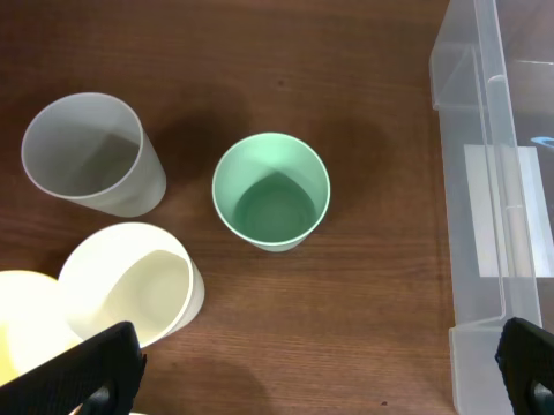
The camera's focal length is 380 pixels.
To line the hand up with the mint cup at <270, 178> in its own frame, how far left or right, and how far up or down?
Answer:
Move 45 mm left and 43 mm down.
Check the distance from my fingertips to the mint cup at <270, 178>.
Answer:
The gap is 232 mm.
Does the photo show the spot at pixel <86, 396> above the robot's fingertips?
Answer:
No.
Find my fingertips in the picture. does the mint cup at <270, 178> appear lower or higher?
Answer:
In the picture, the mint cup at <270, 178> appears higher than the fingertips.
